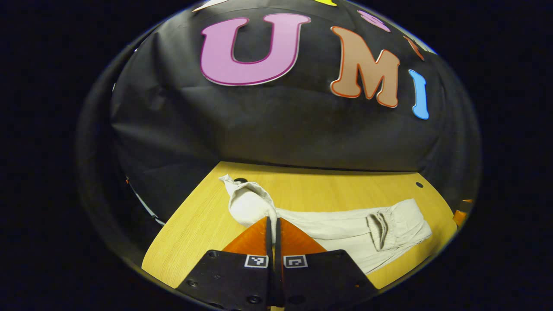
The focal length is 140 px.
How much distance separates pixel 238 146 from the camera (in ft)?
1.524

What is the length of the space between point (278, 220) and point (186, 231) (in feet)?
0.908

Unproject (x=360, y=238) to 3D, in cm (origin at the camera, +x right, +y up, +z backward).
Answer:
(20.4, -21.8, -22.9)

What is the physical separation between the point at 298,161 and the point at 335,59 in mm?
404

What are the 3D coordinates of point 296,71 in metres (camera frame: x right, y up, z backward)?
(0.054, 0.253, -0.290)

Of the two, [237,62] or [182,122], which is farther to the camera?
[182,122]

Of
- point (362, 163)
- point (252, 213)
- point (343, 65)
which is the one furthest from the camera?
point (362, 163)

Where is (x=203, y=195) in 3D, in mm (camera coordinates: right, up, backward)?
(-223, -133, -374)

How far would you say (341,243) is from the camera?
231mm

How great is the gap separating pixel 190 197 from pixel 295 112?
0.431 meters

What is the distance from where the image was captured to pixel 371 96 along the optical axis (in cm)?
30.9

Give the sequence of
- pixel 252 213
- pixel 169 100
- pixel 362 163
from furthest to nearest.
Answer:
1. pixel 362 163
2. pixel 169 100
3. pixel 252 213

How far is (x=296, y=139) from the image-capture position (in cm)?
42.8

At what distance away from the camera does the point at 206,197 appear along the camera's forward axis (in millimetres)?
367

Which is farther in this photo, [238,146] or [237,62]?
[238,146]

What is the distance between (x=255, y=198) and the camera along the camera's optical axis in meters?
0.158

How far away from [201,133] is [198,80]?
8.23 inches

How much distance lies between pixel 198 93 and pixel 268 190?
0.407 m

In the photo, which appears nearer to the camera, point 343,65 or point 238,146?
point 343,65

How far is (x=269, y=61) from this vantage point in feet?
0.893

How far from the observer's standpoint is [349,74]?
10.98 inches

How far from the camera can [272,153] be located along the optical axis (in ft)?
1.565

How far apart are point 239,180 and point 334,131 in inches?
14.53
